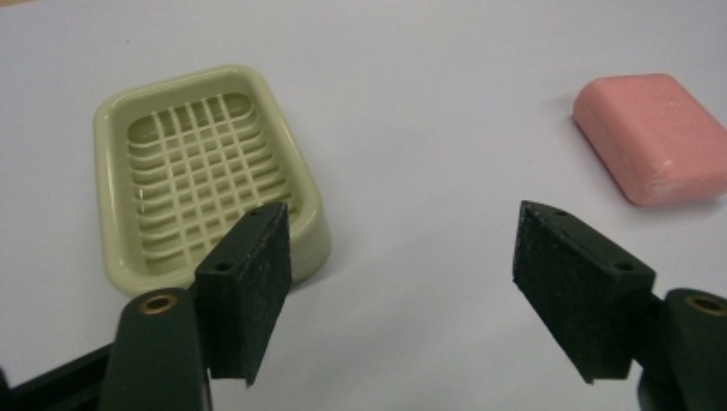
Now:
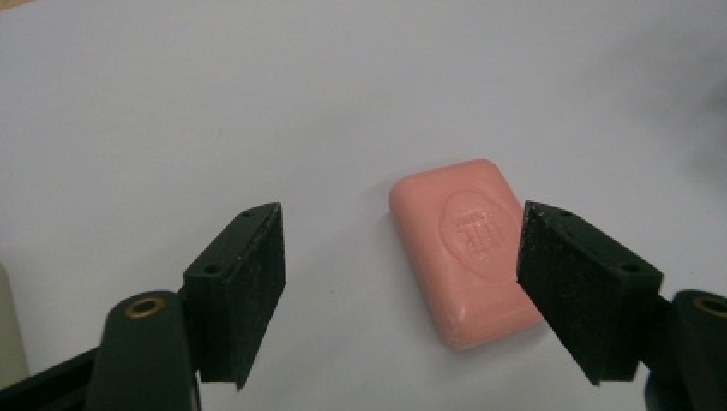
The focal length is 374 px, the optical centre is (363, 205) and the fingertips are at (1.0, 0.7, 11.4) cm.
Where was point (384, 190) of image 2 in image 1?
[567, 99]
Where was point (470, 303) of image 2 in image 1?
[672, 153]
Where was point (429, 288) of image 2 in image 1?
[628, 149]
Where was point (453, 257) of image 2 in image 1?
[652, 127]
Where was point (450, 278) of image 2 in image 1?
[650, 140]
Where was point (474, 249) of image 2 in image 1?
[669, 124]
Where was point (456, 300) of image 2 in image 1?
[658, 152]
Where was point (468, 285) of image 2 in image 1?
[669, 143]
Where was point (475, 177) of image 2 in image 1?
[660, 83]
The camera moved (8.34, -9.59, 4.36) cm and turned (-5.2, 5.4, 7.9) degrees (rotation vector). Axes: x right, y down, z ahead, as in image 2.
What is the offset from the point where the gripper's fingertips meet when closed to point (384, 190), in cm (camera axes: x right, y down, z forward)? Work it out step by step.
In image 1: (567, 99)
Lens distortion: small
With the camera's turn undone = (567, 99) rotated by (5.2, -5.4, -7.9) degrees = (511, 42)
Disparity in y = 42 - 190 = -148 px
Pixels from centre = 42 - 205 = -163 px
Depth = (focal length × move down - pixels from centre × move ahead) / disparity = (374 × (-9.59) - (-163) × 4.36) / (-148) = (-3586.66 - (-710.68)) / (-148) = -2875.98 / (-148) = 19.4 cm
Right of the camera = (x - centre x) × depth / focal length = (384 - 363) × 19.4 / 374 = 1.1 cm
Down from the camera = (y - centre y) × depth / focal length = (190 - 205) × 19.4 / 374 = -0.8 cm
Offset = (right, down, depth) - fingertips = (1.1, -0.8, 19.4) - (1.0, 0.7, 11.4) = (0.1, -1.5, 8.0) cm
If I closed now, would that point be between the fingertips? no
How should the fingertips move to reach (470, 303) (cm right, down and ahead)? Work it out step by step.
In image 1: (672, 153)
Lens distortion: small
With the camera's turn undone = (672, 153) rotated by (5.2, -5.4, -7.9) degrees = (611, 85)
Disparity in y = 85 - 303 = -218 px
Pixels from centre = 85 - 205 = -120 px
Depth = (focal length × move down - pixels from centre × move ahead) / disparity = (374 × (-9.59) - (-120) × 4.36) / (-218) = (-3586.66 - (-523.2)) / (-218) = -3063.46 / (-218) = 14.1 cm
Right of the camera = (x - centre x) × depth / focal length = (470 - 363) × 14.1 / 374 = 4.0 cm
Down from the camera = (y - centre y) × depth / focal length = (303 - 205) × 14.1 / 374 = 3.7 cm
Offset = (right, down, depth) - fingertips = (4.0, 3.7, 14.1) - (1.0, 0.7, 11.4) = (3.0, 3.0, 2.7) cm
If I closed now, would that point be between the fingertips? no
